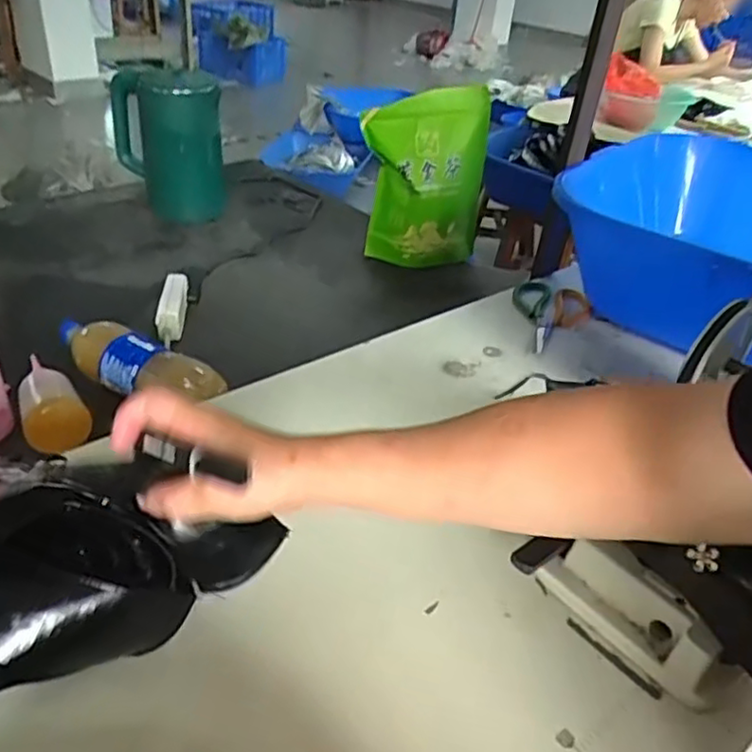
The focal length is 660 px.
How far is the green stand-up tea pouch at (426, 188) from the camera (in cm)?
109.1
